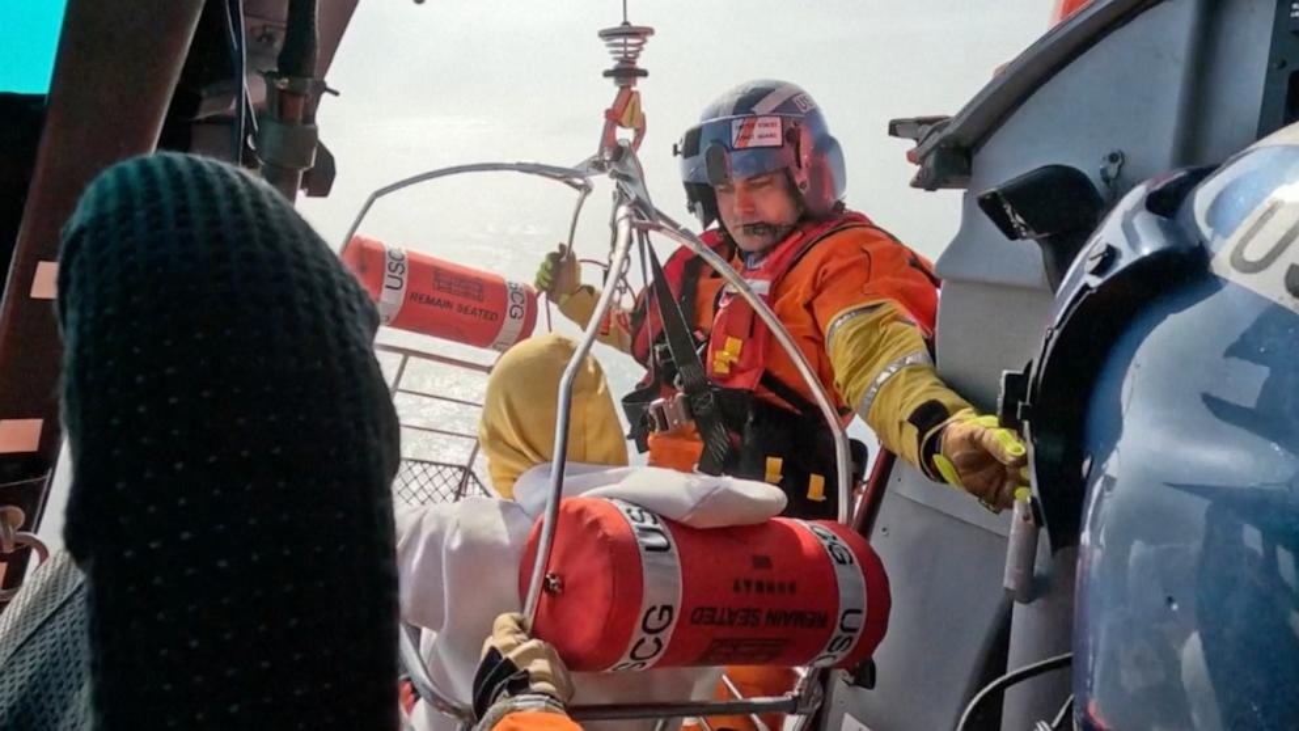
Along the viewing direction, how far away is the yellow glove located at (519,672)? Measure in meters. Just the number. 2.16
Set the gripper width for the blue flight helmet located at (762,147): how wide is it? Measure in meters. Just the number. 0.27
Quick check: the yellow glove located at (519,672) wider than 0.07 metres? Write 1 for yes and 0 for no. 1
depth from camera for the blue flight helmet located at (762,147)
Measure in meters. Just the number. 3.30
